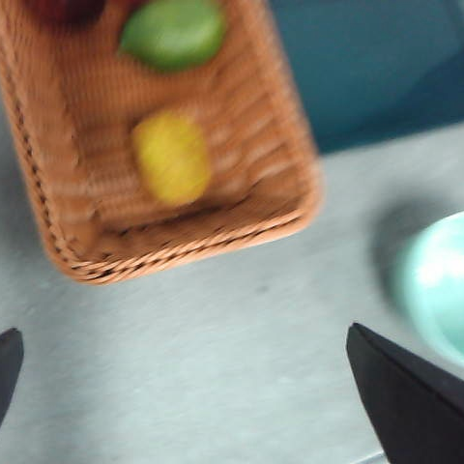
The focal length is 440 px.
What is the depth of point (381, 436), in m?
0.106
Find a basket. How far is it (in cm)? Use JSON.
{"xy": [100, 155], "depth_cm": 34.7}
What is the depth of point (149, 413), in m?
0.332
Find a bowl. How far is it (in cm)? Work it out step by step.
Location: (450, 288)
Endpoints: (439, 220), (439, 353)
Size in pixels = 353 − 220 = 133 px
Real size ≈ 10.8 cm
Distance from the camera = focal length × real size ÷ size in pixels = 440 × 10.8 ÷ 133 = 35.7 cm
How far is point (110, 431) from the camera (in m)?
0.325
